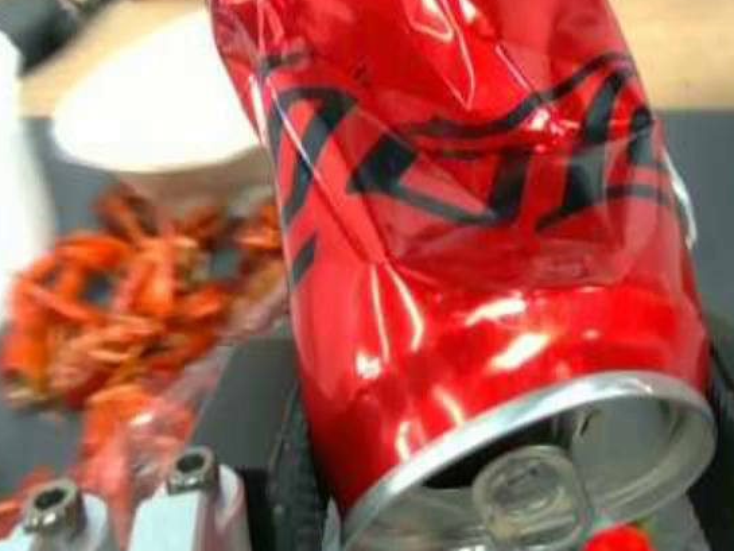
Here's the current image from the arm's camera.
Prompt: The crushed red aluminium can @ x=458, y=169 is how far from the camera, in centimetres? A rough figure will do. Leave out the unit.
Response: 10

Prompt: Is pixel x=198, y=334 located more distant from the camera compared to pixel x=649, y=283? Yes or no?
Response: Yes

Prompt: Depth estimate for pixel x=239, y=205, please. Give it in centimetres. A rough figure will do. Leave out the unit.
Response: 40

